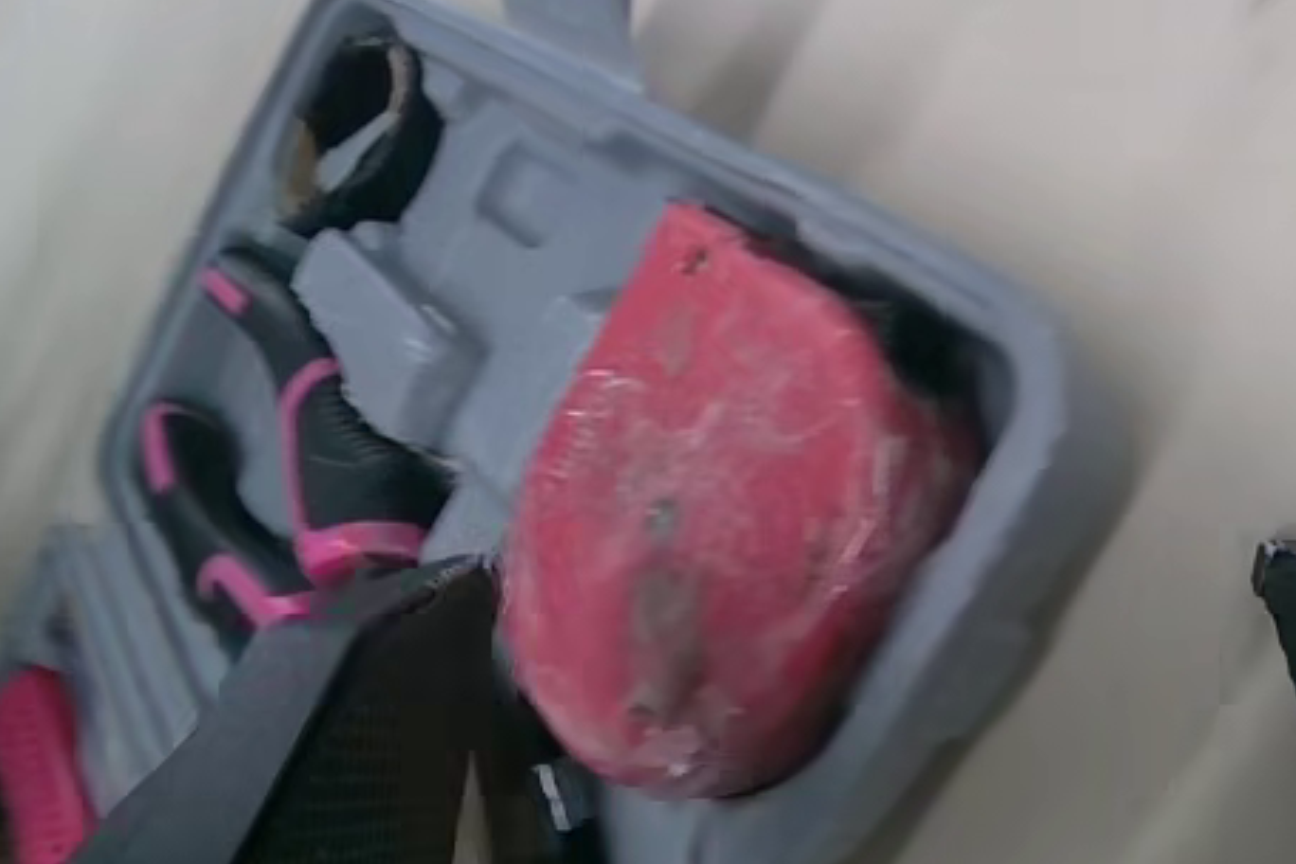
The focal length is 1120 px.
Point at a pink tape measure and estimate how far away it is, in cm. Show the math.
Position in the image: (709, 510)
Endpoints: (589, 766), (860, 273)
Size in pixels = sqrt((860 - 589)^2 + (766 - 273)^2) = 563 px
Physical size ≈ 5.8 cm
Depth = focal length * physical size / size in pixels = 1120 * 5.8 / 563 = 11.5 cm
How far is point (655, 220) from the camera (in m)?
0.147
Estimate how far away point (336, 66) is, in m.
0.221
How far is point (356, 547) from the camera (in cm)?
16.4
